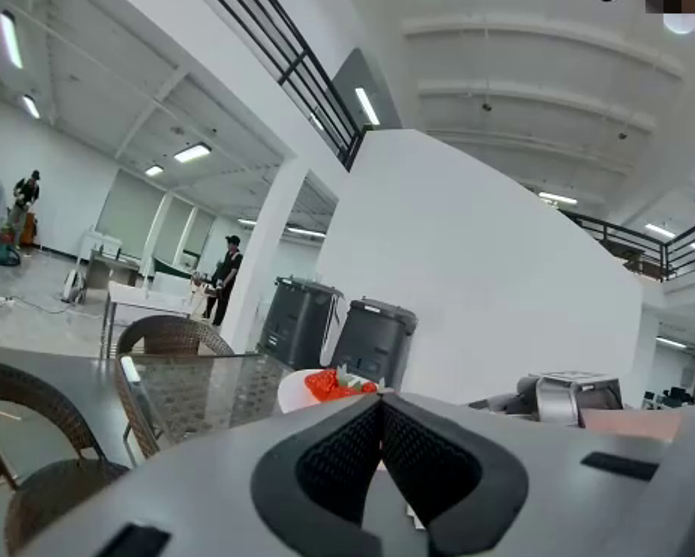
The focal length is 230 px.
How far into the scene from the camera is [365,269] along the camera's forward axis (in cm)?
270.0

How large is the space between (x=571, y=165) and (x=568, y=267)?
16.915 ft

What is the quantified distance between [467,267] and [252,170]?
335.4 centimetres

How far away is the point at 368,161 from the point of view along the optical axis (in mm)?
3043

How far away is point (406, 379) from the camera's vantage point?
2232mm

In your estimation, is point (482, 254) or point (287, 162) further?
point (287, 162)

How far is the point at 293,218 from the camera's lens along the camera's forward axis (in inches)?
201.91

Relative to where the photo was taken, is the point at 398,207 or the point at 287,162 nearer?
the point at 287,162

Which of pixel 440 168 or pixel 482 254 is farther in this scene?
pixel 440 168

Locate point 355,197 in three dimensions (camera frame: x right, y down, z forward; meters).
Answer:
(0.089, -1.106, 2.996)

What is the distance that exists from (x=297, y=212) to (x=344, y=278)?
2767mm

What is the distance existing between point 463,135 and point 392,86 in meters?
2.365

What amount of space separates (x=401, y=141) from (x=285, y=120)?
5.489 ft

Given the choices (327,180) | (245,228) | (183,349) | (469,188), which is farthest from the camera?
(245,228)

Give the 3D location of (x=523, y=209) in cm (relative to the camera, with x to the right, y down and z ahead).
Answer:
(192.0, -79.0, 201.6)

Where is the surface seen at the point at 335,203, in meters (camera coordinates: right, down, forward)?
(-0.186, -1.093, 3.230)

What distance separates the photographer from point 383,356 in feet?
5.323

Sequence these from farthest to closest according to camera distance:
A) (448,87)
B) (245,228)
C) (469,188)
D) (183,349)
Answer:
1. (245,228)
2. (448,87)
3. (469,188)
4. (183,349)

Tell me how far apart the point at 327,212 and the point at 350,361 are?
3.334m

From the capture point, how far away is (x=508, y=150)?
4.566 meters

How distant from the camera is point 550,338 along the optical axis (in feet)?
5.475

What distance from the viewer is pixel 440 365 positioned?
2.110m

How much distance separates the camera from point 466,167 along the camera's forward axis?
94.41 inches
